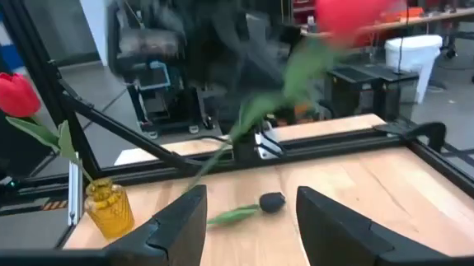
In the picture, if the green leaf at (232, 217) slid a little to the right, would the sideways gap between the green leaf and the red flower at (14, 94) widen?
Yes.
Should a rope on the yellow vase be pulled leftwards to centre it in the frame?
No.
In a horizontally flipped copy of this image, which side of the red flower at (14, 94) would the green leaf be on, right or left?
Left.
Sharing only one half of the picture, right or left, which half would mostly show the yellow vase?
Left.
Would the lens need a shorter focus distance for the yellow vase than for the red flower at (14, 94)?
No.
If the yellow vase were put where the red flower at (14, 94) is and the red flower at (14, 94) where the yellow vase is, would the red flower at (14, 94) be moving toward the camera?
No.
